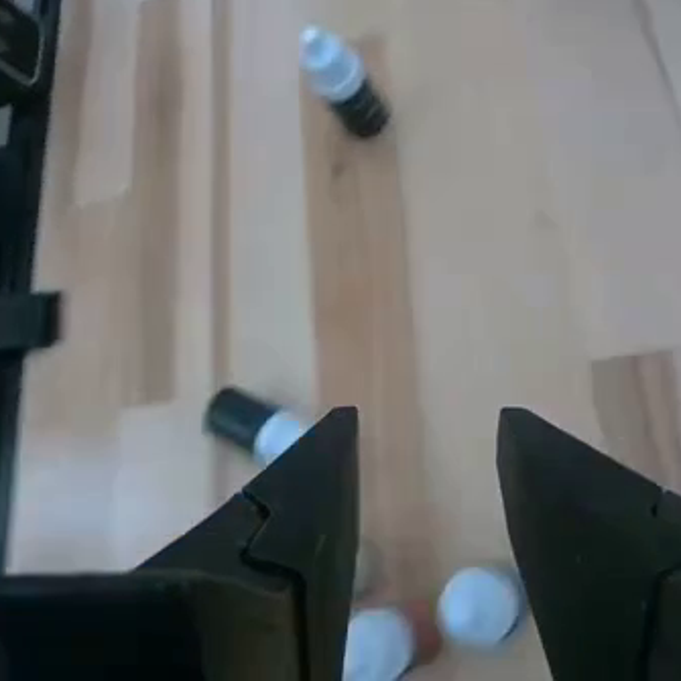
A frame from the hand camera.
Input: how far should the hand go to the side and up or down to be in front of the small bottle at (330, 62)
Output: 2.2cm left / 5.9cm up
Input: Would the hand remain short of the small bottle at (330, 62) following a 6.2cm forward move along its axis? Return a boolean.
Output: true
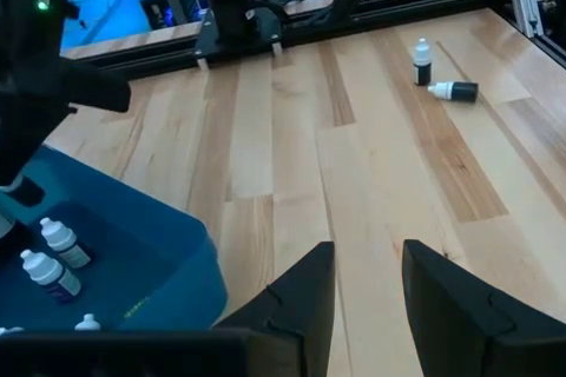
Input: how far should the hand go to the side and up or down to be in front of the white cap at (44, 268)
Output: 21.4cm left / 8.4cm down
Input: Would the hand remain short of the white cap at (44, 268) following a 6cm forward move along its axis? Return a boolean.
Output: true
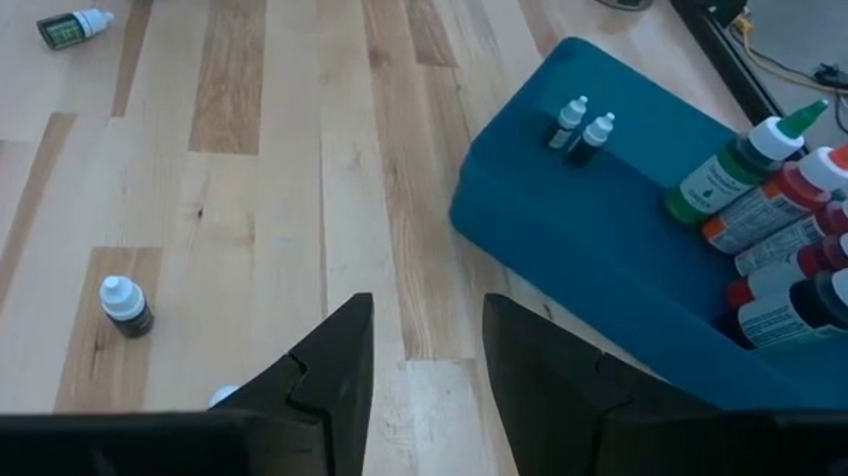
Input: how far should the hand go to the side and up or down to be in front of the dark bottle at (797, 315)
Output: 23.3cm right / 8.8cm down
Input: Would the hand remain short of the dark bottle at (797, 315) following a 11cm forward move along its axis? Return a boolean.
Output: true
